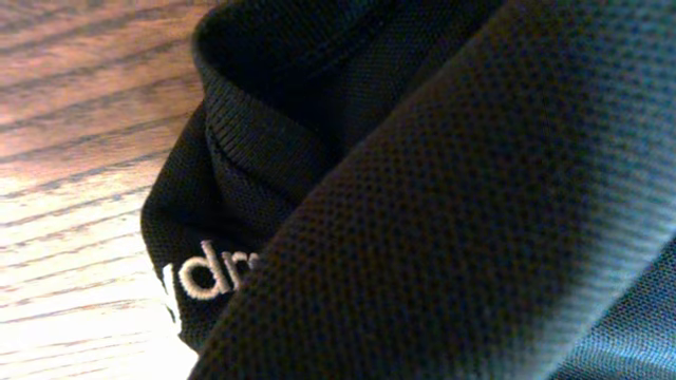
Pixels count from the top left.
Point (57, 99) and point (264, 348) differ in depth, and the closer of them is point (264, 348).
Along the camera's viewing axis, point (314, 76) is 7.7 centimeters out.
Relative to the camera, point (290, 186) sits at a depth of 7.4 centimeters.
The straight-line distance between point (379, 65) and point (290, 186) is 3.3 centimeters.
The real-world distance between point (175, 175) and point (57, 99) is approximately 2.8 centimeters.
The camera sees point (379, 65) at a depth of 7.5 centimeters.
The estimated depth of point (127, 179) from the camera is 8.3 centimeters.
